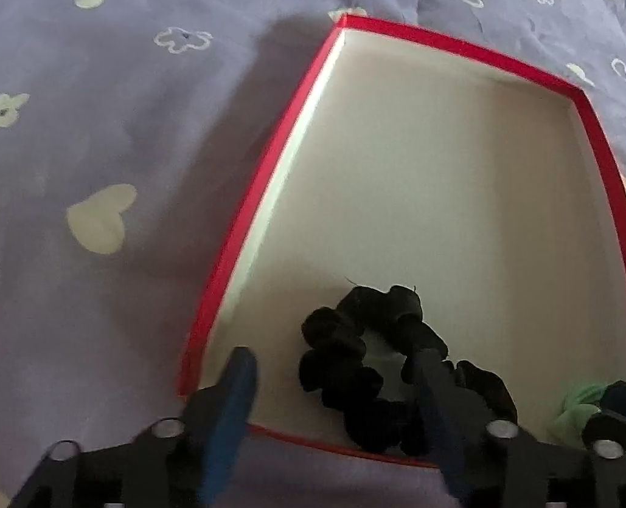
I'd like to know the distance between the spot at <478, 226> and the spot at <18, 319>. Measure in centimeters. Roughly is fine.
My estimate is 23cm.

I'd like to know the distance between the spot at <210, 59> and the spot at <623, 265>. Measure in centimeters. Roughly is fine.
My estimate is 29cm.

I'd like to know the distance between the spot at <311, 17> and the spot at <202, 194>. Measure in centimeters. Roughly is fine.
My estimate is 20cm.

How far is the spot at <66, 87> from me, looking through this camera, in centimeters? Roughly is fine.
I'd say 20cm.

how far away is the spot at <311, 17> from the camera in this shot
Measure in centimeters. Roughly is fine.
Roughly 27cm from the viewpoint.

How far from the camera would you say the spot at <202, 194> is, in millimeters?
Maybe 172mm.

